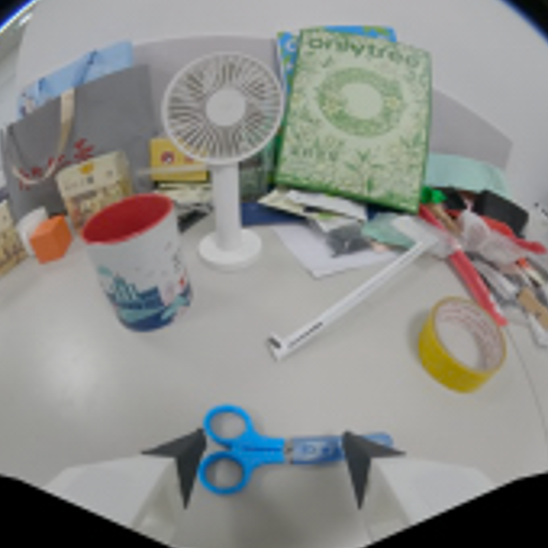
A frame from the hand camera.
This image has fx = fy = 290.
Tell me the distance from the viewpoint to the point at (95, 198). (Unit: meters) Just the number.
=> 0.333
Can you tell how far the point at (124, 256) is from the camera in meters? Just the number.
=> 0.176
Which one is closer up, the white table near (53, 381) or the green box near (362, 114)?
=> white table
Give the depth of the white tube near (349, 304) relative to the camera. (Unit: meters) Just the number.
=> 0.236
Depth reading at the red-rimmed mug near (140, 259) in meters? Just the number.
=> 0.183
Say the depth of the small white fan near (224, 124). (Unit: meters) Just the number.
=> 0.217
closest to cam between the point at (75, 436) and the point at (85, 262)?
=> point at (75, 436)
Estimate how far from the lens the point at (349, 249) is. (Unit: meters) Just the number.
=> 0.321
